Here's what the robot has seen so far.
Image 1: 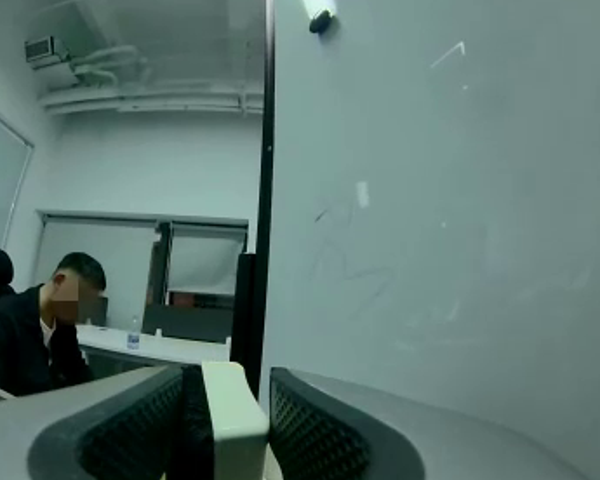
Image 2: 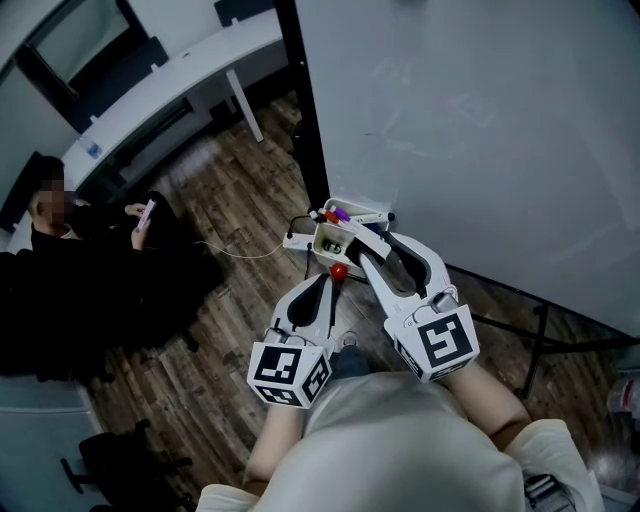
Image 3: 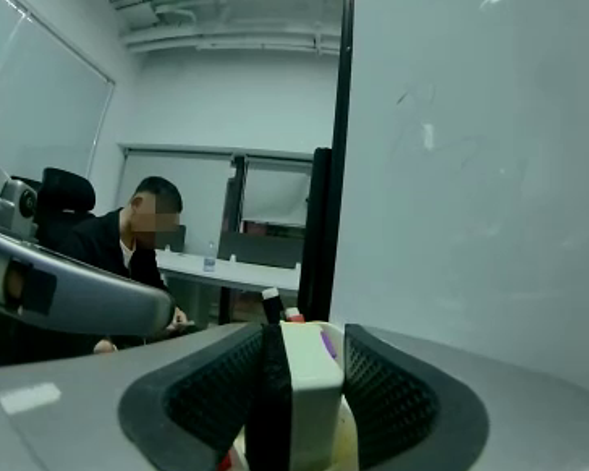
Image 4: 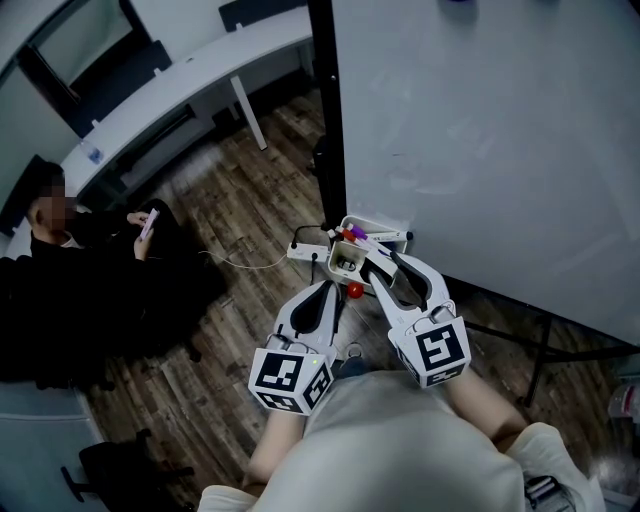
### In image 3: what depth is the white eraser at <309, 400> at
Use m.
0.08

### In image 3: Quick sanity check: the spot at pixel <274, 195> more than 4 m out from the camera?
No

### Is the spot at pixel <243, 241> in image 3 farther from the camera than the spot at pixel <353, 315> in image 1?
Yes

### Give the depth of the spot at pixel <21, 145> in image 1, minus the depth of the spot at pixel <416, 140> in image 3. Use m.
1.28

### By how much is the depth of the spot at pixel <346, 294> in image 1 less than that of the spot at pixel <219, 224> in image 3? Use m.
2.04

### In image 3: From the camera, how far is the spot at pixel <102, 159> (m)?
2.00

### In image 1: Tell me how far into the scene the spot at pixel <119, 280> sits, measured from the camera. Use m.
1.88

